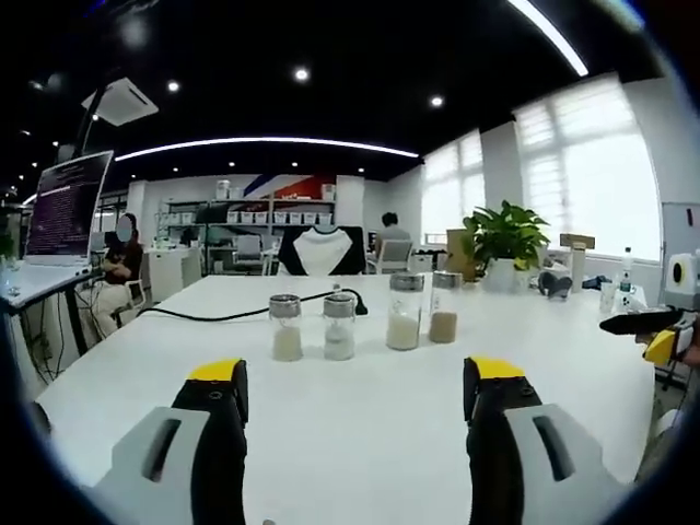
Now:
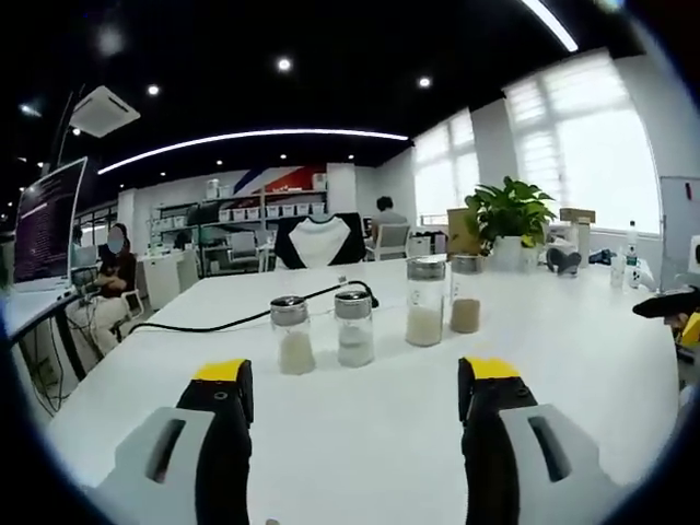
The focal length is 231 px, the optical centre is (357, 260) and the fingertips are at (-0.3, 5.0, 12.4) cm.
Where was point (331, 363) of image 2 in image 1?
[317, 356]
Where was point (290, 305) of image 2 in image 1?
[286, 300]
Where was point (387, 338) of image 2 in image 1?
[371, 341]
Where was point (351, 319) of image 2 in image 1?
[337, 318]
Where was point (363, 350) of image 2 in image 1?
[344, 346]
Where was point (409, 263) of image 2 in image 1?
[394, 274]
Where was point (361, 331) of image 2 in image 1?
[344, 329]
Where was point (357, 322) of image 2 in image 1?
[342, 321]
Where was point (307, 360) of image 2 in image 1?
[296, 350]
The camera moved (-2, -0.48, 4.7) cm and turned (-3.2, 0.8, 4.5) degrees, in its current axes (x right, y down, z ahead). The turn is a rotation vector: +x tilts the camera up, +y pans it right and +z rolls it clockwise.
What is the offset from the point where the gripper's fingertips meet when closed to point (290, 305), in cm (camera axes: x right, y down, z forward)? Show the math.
Same point in image 1: (286, 300)
Lens distortion: too large to triangulate
Depth by eye ≈ 24.5 cm
Right of the camera ≈ -7.5 cm
Down from the camera ≈ 4.9 cm
From the fingertips = (right, down, depth) - fingertips = (-7.5, 4.9, 24.5) - (-0.3, 5.0, 12.4) = (-7.2, -0.1, 12.1) cm
Between the fingers? no
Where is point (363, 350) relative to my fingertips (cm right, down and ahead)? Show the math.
Same point in image 1: (344, 346)
Lens distortion: small
With the camera's turn undone = (344, 346) rotated by (3.2, -0.8, -4.5) degrees = (347, 333)
Shift in y = 333 - 350 = -17 px
Pixels from centre = 333 - 260 = 73 px
Depth = (focal length · move down - pixels from centre · move ahead) / shift = (231 · (-0.48) - 73 · 4.7) / (-17) = (-110.88 - 343.1) / (-17) = -453.98 / (-17) = 26.7 cm
Right of the camera ≈ 0.7 cm
Down from the camera ≈ 11.0 cm
From the fingertips = (right, down, depth) - fingertips = (0.7, 11.0, 26.7) - (-0.3, 5.0, 12.4) = (1.0, 6.0, 14.3) cm
Between the fingers? no
